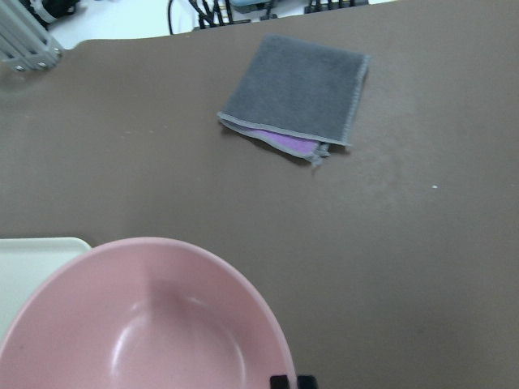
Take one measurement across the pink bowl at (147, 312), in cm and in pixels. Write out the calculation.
Physical size ≈ 12.5 cm
Opposite edges: (19, 313), (272, 313)
Size in pixels = 272 - 19 = 253 px
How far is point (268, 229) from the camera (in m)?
0.344
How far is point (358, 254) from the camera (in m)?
0.320
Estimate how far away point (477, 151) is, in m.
0.334
